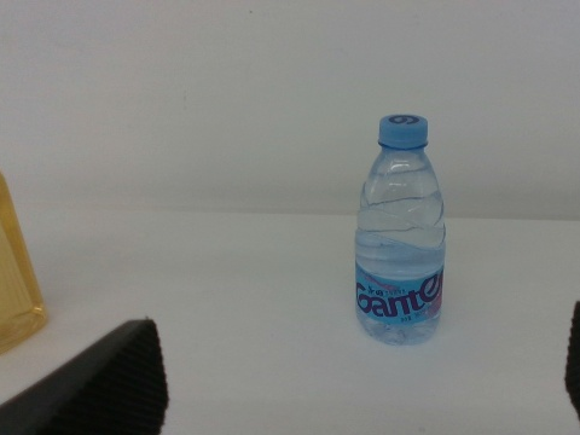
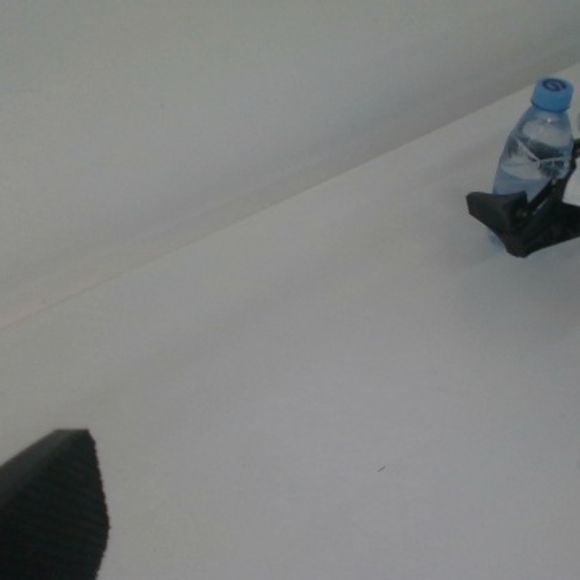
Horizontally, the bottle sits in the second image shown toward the right.
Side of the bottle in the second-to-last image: right.
